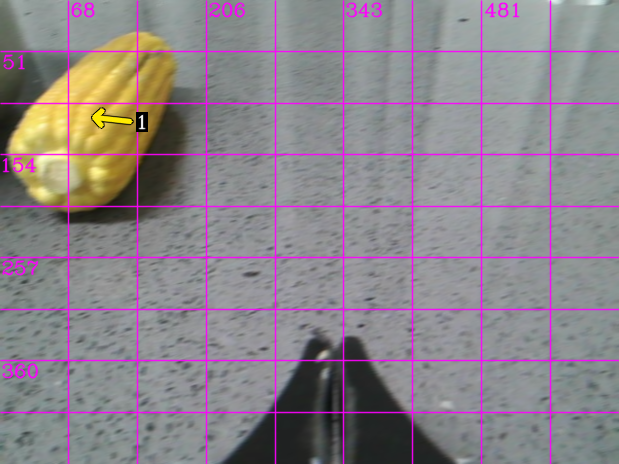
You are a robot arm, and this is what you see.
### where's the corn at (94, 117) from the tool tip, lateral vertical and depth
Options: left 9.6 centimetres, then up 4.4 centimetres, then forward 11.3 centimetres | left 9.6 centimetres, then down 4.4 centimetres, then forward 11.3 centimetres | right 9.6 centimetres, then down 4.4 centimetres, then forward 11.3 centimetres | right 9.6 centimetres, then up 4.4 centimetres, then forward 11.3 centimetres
left 9.6 centimetres, then up 4.4 centimetres, then forward 11.3 centimetres

